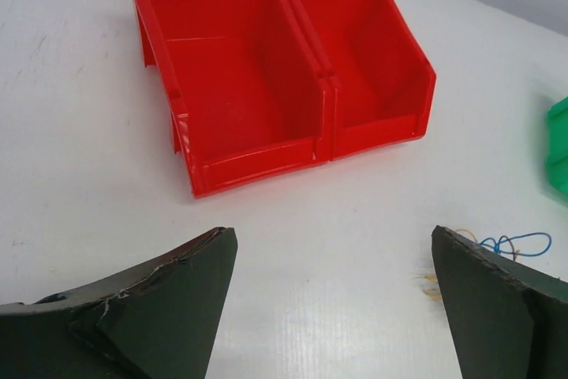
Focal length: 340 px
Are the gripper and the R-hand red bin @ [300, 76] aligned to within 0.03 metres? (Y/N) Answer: N
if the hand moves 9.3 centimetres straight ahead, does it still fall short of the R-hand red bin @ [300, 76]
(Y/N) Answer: Y
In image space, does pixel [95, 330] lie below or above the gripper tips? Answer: below
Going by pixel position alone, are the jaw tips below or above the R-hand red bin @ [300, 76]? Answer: below
